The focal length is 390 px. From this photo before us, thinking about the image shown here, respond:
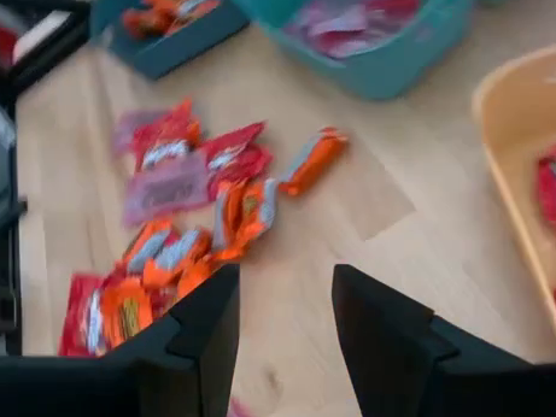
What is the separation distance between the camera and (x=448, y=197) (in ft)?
0.998

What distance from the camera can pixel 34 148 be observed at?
1.846ft

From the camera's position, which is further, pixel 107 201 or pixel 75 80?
pixel 75 80

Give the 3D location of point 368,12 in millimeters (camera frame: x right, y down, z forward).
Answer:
(87, -189, 378)

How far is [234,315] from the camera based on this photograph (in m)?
0.086

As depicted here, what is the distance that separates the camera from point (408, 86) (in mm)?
350

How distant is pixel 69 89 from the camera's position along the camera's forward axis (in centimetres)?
59.5

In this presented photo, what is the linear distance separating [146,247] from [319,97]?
0.227 meters

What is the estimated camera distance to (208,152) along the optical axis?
0.404 m

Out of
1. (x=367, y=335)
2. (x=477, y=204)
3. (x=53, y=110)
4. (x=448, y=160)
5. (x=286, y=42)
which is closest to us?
(x=367, y=335)

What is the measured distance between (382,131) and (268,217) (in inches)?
5.00

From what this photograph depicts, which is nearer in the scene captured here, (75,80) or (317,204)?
(317,204)

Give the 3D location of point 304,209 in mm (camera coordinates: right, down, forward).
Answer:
(23, 1, 347)

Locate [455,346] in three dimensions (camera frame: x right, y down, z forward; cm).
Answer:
(2.8, 2.2, 6.3)

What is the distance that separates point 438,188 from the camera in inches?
12.19

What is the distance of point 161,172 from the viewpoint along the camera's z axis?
0.425 m

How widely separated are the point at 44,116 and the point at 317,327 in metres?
0.550

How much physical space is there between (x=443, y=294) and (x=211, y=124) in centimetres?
29.3

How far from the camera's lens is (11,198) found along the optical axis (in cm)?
53.2

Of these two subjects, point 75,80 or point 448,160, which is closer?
point 448,160

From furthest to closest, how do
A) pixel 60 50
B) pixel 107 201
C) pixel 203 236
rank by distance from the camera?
pixel 60 50 → pixel 107 201 → pixel 203 236

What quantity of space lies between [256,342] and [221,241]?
0.301 feet

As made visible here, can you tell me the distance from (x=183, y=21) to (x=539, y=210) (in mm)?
441
